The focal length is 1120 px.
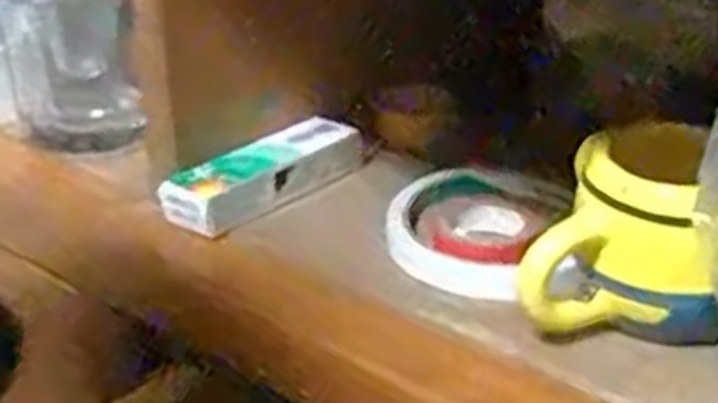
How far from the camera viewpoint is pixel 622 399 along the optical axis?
1.217 ft

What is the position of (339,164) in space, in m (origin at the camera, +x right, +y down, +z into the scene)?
(-0.008, -0.017, 0.519)

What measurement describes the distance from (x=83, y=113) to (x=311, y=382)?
0.230 m

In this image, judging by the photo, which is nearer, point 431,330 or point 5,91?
point 431,330

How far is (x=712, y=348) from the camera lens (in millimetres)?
376

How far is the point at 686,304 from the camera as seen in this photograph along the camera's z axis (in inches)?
14.68

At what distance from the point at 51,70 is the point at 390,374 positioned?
0.262 meters

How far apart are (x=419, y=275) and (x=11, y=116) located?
0.843ft

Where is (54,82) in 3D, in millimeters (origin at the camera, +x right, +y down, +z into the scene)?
(-144, -58, 566)

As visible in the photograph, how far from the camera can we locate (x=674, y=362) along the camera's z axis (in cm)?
38.1

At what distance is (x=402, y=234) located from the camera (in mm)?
457

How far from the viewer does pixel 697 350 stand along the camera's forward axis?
0.380 metres

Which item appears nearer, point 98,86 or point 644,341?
point 644,341

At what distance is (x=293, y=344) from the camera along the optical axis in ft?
1.379

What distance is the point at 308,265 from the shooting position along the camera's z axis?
461mm

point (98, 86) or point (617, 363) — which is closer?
point (617, 363)

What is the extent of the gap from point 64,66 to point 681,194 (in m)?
0.324

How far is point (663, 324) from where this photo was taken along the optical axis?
0.382 metres

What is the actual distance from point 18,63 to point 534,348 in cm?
30.8

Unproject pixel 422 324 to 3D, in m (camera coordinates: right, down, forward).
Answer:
(0.024, 0.045, 0.420)

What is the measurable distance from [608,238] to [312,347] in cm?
11.4
